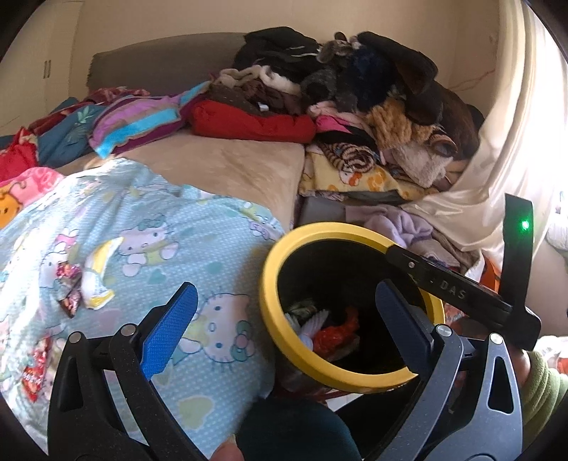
Prompt: Work out how far the cartoon-print sheet near (142, 220) is from the camera's viewpoint. Answer "can't see it" if you can't see it.
Response: 31.0 cm.

Prompt: How much distance separates the camera from the spot at (182, 82)?
Response: 114.7 cm.

Prompt: What's the camera depth reading for the spot at (438, 183)?
Response: 75.1 cm.

